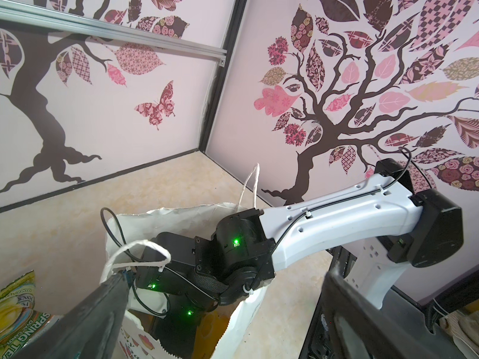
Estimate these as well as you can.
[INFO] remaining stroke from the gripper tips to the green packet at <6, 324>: 11.5 cm
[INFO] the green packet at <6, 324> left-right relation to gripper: left
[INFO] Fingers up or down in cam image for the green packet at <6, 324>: down
